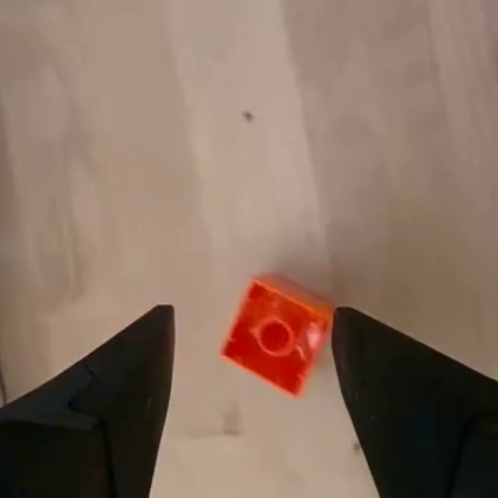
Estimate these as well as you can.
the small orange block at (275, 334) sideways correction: 1.0 centimetres right.
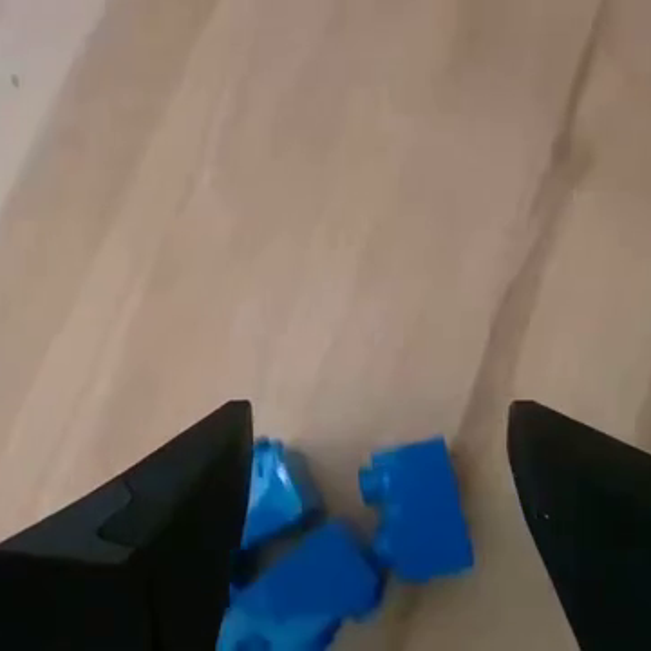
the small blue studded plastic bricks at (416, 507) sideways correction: 1.4 centimetres right.
